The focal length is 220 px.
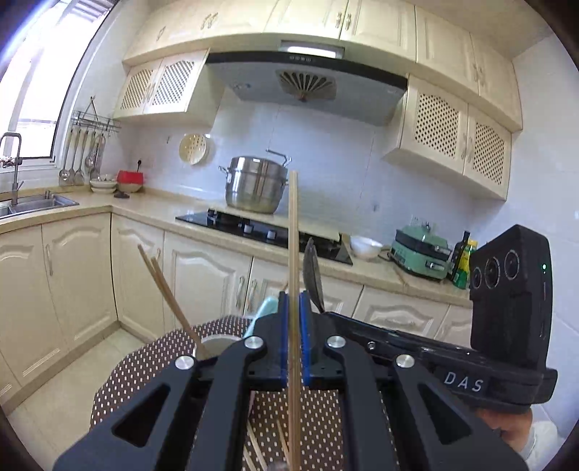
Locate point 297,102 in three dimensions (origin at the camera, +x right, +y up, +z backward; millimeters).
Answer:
(38, 804, -1102)

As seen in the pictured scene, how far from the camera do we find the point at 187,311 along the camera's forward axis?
2.880 ft

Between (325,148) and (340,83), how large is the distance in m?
0.439

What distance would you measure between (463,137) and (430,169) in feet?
0.885

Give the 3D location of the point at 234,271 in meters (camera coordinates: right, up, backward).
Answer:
(-0.208, -0.111, -0.799)

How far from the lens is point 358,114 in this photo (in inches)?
41.70

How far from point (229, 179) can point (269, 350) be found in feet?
3.202

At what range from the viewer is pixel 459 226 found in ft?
3.759

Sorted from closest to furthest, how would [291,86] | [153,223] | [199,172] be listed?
[153,223], [291,86], [199,172]

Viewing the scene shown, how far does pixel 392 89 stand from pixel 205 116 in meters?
1.057

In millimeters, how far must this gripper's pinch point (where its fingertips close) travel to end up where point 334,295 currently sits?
667

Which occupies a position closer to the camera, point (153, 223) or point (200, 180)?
point (153, 223)

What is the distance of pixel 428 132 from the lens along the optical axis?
80.9 centimetres

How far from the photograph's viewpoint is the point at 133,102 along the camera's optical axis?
98.4 cm

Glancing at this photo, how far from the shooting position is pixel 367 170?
1177 millimetres

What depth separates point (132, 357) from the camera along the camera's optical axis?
0.261 meters

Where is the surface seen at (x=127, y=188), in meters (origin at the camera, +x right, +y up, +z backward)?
(-1.136, 0.370, -1.207)

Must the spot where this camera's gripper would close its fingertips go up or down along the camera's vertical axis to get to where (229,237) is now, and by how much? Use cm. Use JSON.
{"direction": "up", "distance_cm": 5.1}

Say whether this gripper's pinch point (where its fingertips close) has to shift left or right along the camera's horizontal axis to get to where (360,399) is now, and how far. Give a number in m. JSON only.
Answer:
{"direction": "right", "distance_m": 0.020}

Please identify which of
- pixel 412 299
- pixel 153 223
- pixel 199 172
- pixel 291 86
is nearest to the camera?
pixel 412 299

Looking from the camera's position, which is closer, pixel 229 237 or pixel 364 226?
pixel 229 237

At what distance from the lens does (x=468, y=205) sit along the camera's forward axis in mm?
1109

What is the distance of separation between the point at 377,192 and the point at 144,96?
1608mm

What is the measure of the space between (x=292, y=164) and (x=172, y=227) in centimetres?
75.9

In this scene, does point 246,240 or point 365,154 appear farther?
point 365,154

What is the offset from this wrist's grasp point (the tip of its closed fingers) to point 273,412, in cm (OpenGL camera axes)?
(-2.6, -21.3, -12.2)

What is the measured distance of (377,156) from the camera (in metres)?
1.151
